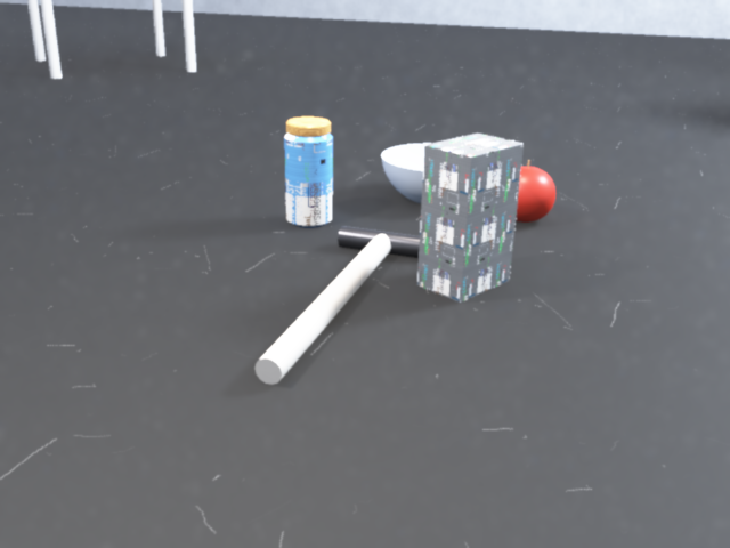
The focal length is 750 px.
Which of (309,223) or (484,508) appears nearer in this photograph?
(484,508)

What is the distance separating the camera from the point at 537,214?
1005 mm

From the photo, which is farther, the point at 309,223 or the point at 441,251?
the point at 309,223

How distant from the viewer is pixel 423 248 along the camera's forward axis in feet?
2.651

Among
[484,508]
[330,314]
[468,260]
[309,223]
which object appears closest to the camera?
[484,508]

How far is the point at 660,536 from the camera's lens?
478 mm

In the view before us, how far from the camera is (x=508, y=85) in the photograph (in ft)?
7.012

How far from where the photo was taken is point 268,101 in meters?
1.829

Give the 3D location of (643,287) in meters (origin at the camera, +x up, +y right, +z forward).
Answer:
(-0.015, 0.312, 0.841)

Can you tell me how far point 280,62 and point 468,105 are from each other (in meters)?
0.878

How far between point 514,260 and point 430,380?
1.005ft

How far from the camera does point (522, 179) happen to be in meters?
0.996

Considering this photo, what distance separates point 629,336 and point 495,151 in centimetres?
22.4

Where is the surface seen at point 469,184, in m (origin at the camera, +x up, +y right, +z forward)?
(0.088, 0.103, 0.740)

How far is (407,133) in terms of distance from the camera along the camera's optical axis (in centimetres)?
153.7

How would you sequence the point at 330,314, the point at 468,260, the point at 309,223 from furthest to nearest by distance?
the point at 309,223 > the point at 468,260 > the point at 330,314

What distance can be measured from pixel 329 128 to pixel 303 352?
384 millimetres

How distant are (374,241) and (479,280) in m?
0.144

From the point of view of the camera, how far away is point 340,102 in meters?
1.836

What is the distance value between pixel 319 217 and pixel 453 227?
265mm

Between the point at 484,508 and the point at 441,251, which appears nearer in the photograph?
the point at 484,508

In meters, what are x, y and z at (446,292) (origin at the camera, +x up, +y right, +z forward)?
(-0.020, 0.087, 0.801)

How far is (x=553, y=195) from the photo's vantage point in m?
1.008
